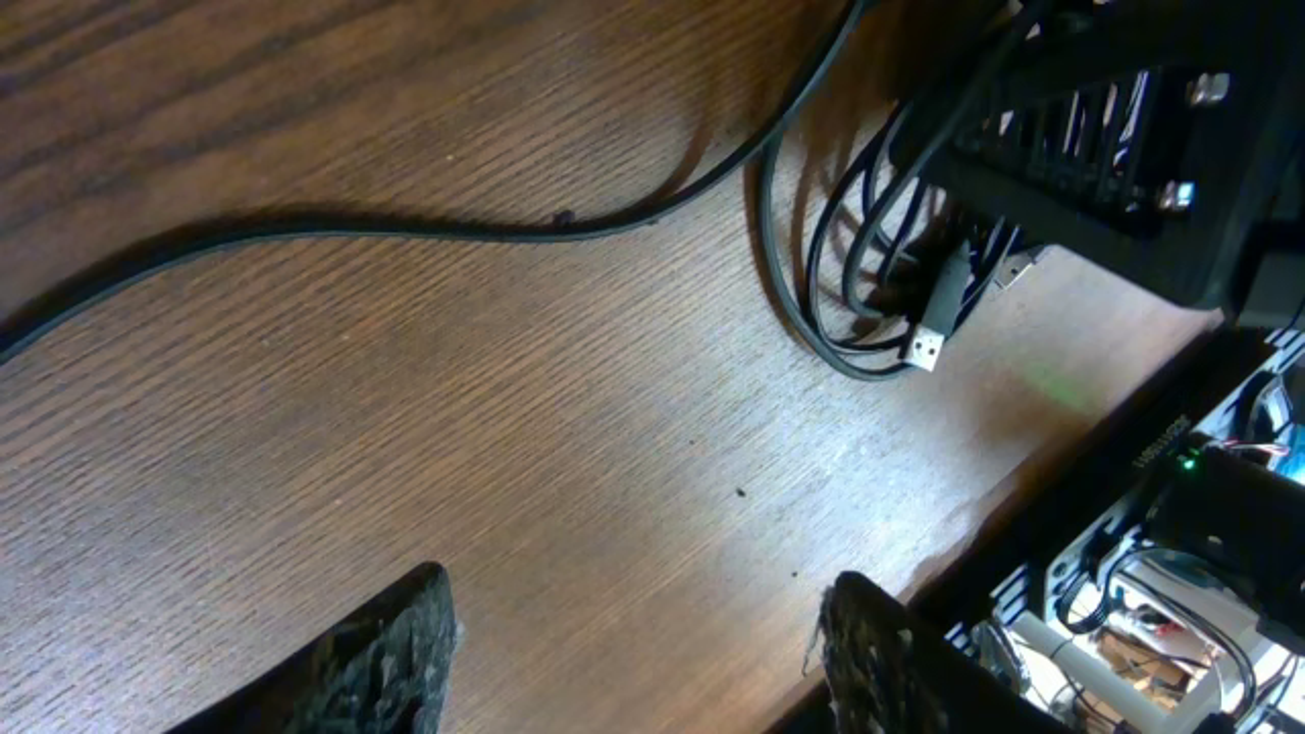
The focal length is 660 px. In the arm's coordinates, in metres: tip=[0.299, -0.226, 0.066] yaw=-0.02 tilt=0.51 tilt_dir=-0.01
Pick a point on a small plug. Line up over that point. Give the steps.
Small plug: pixel (930, 329)
Going straight down, the gripper lands at: (484, 378)
Offset right in the image ≈ 0.147 m
Offset up in the image ≈ -0.011 m (measured parallel to the ground, though from here the point appears above the landing spot)
Image right, in the arm's axes = (cos(yaw), sin(yaw)) = (cos(-0.02), sin(-0.02)) = (1.000, -0.020)
Image up, in the arm's axes = (-sin(yaw), cos(yaw)) = (0.020, 1.000)
Move = offset right * image right + offset up * image up = 0.147 * (1.000, -0.020) + (-0.011) * (0.020, 1.000) = (0.147, -0.014) m
Goal = tip + move = (0.299, -0.226) + (0.147, -0.014) = (0.446, -0.240) m
Length of the move = sqrt(0.147^2 + (-0.014)^2) = 0.148 m
Lined up already (within 0.02 m)? 0.148 >= 0.02, so no
